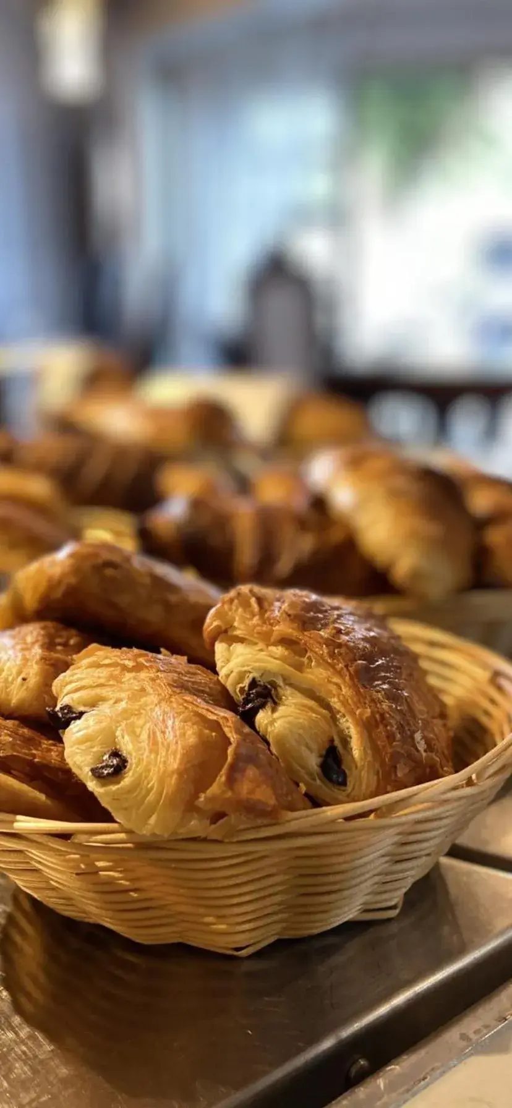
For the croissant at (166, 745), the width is 63 millimetres.
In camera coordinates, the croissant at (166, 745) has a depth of 544 millimetres.
